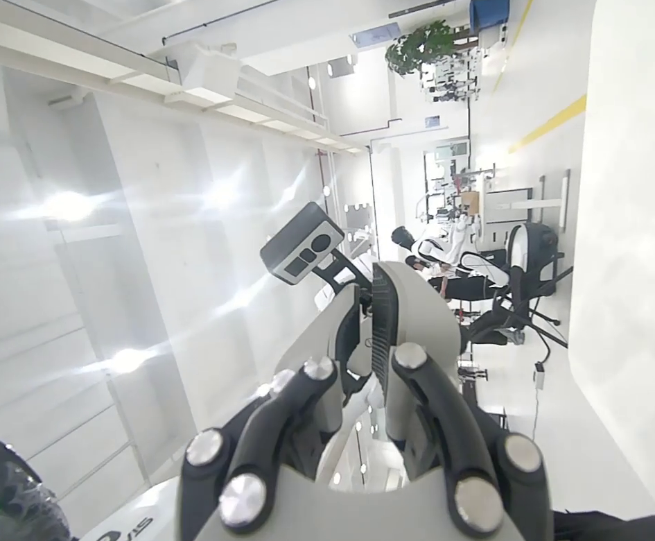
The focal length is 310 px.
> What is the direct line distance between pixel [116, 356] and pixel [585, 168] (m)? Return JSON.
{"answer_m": 4.86}
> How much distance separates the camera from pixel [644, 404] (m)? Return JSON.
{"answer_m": 0.28}
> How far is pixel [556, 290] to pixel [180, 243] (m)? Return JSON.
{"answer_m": 4.65}
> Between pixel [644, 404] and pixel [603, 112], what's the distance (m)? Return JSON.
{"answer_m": 0.37}
